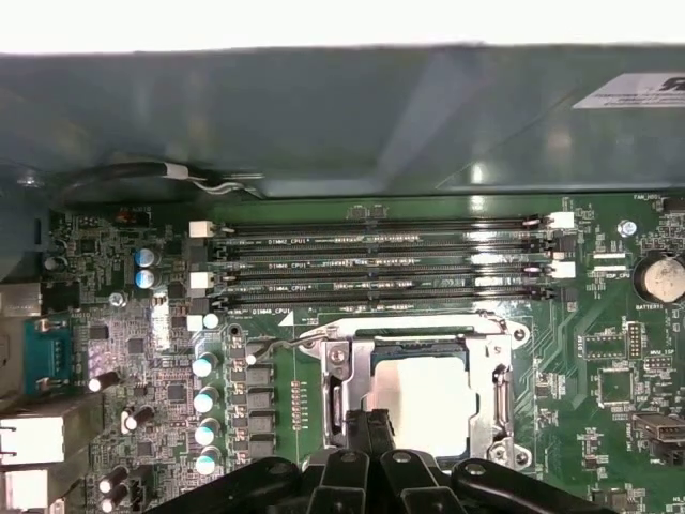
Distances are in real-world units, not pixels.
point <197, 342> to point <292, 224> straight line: 6.6 centimeters
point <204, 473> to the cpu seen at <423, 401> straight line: 9.7 centimeters
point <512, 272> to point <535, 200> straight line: 3.4 centimeters
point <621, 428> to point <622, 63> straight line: 18.4 centimeters
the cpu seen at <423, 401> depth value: 18.0 centimeters
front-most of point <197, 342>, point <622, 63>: point <622, 63>
